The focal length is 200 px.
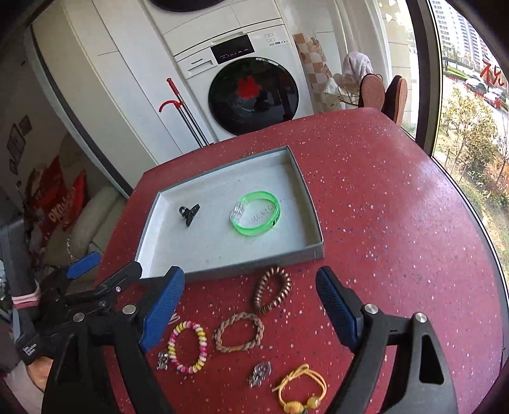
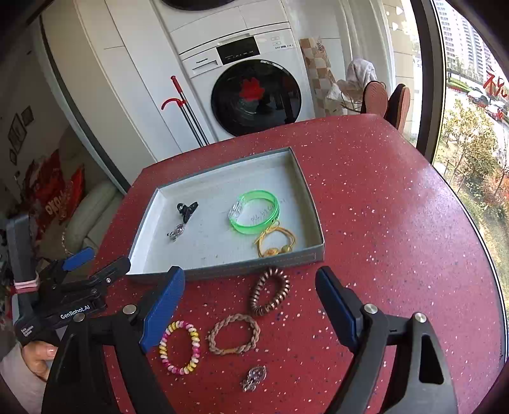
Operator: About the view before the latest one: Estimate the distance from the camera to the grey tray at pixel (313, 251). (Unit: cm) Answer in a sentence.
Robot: The distance between the camera and the grey tray at pixel (313, 251) comes out to 20.6 centimeters.
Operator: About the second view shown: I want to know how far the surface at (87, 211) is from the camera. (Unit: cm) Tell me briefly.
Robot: The surface at (87, 211) is at a depth of 77.9 centimeters.
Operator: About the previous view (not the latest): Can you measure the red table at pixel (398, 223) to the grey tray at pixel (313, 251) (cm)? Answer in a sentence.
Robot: A straight line from the red table at pixel (398, 223) to the grey tray at pixel (313, 251) would be 13.0 centimeters long.
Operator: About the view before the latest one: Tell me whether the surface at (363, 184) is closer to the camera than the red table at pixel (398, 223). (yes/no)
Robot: No.
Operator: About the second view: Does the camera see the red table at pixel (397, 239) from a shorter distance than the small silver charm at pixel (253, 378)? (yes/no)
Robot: No.
